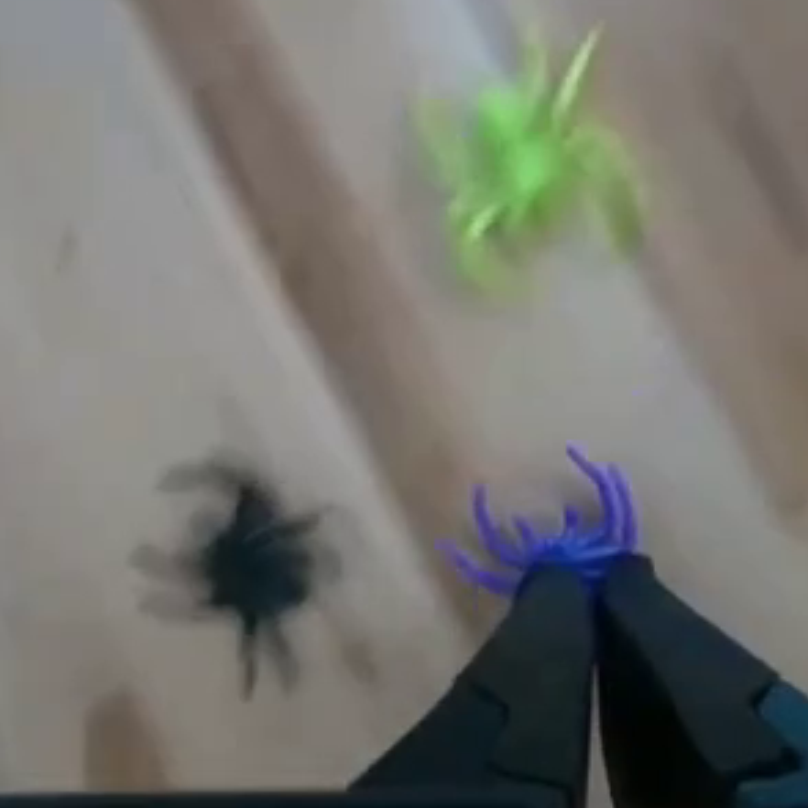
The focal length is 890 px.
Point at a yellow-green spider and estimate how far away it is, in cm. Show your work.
Location: (529, 155)
Edge pixels: (442, 188), (621, 137)
Size in pixels = √((621 - 442)² + (188 - 137)²) = 186 px
Physical size ≈ 2.2 cm
Depth = focal length × physical size / size in pixels = 890 × 2.2 / 186 = 10.5 cm
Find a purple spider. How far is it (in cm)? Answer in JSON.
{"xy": [578, 553], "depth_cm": 10.6}
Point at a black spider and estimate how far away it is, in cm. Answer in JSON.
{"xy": [248, 567], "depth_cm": 12.2}
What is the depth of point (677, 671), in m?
0.076
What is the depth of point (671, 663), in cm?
7.8
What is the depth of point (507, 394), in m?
0.108
